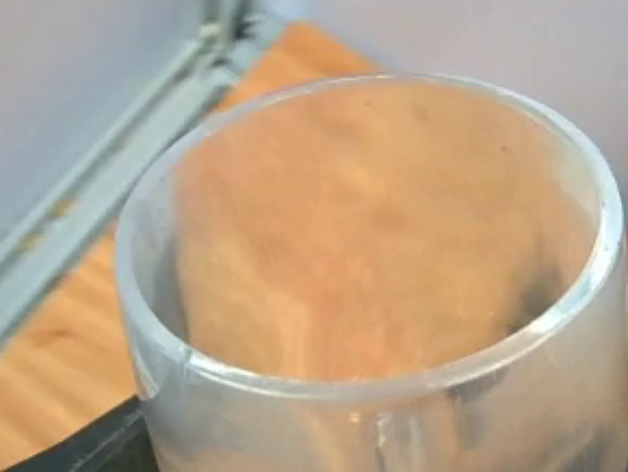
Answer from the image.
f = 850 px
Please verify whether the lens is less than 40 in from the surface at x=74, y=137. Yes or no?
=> yes
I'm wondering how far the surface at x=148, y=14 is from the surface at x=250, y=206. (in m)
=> I get 0.444 m.
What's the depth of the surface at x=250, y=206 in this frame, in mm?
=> That's 134 mm.
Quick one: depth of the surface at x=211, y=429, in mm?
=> Roughly 98 mm.
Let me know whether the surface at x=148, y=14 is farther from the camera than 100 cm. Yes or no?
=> no
